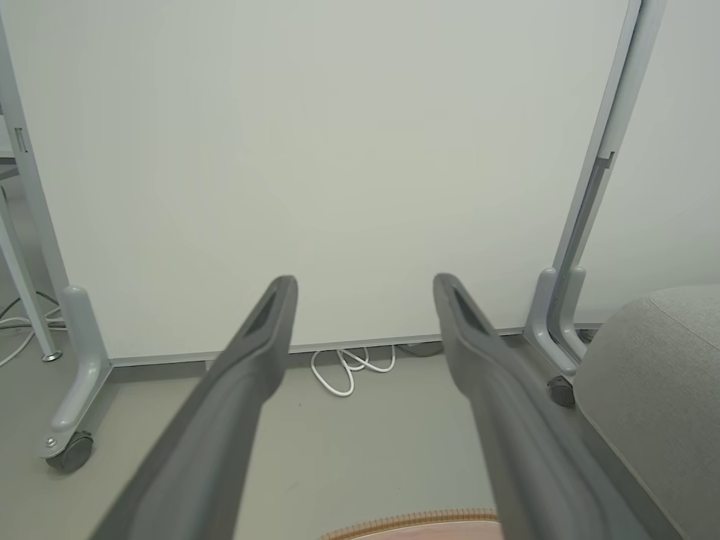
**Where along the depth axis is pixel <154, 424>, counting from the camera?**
Depth: 0.703m.

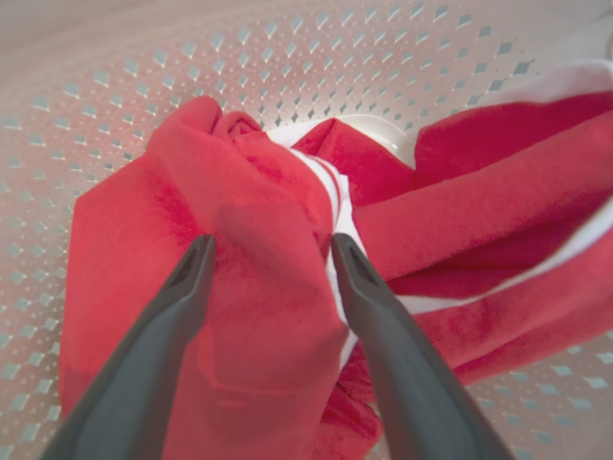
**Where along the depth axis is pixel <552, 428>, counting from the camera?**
Depth: 0.141m.

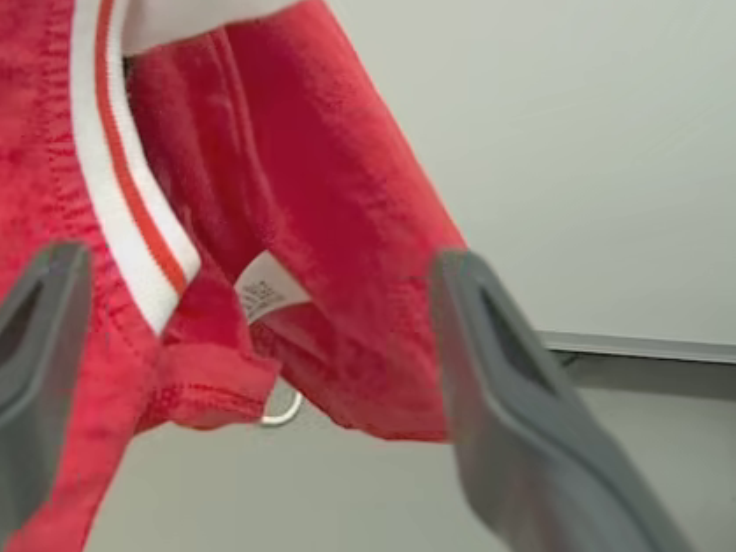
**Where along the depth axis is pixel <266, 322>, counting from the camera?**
Depth: 0.194m.

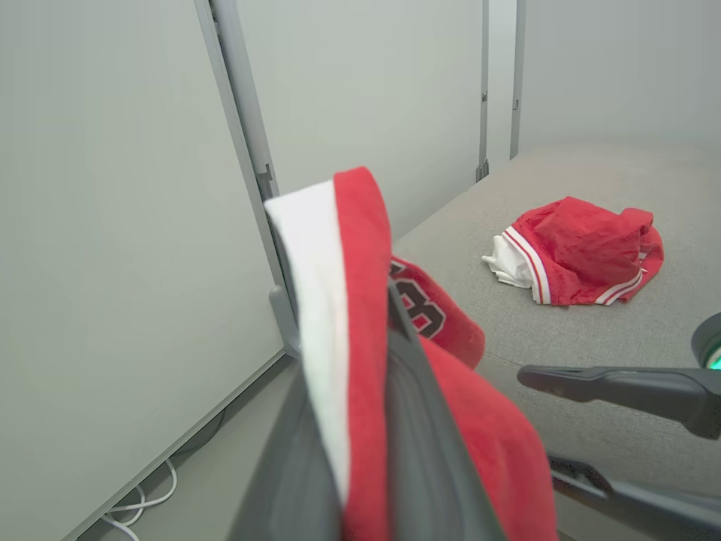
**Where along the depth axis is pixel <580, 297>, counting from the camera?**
Depth: 0.449m.

